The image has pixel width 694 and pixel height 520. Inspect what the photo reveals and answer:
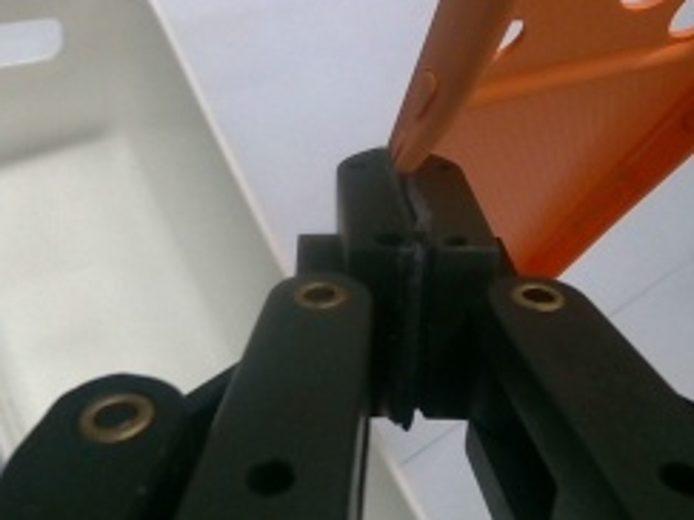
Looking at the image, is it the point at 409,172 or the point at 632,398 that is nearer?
the point at 632,398

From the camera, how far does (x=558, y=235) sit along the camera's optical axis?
19.5cm

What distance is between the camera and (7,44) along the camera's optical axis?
11.33 inches

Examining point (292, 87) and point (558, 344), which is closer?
point (558, 344)

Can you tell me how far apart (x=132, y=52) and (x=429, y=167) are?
0.622ft

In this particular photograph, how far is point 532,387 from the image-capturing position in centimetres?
6.7

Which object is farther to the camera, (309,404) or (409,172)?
(409,172)

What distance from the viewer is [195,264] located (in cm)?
29.1

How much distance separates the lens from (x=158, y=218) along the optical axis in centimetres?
29.4

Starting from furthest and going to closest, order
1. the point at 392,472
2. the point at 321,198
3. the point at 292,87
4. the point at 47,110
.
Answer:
1. the point at 292,87
2. the point at 321,198
3. the point at 47,110
4. the point at 392,472

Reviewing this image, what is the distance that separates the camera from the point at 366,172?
0.11 meters

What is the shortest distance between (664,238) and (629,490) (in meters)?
0.41

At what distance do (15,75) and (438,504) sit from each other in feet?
0.86

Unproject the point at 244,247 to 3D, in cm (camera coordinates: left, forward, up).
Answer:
(3.8, 22.8, 0.5)

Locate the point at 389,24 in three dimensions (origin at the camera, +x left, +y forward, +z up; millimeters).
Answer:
(-28, 405, 154)

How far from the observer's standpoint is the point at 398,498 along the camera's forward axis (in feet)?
0.63

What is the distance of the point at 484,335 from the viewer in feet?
0.27

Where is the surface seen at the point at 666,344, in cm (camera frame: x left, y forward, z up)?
(-19.8, 38.0, -5.2)

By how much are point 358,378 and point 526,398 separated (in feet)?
0.06

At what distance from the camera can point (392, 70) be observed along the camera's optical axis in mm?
389

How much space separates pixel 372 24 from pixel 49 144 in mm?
215

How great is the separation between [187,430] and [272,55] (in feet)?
1.07

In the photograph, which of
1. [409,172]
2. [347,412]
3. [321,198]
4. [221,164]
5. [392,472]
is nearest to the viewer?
[347,412]
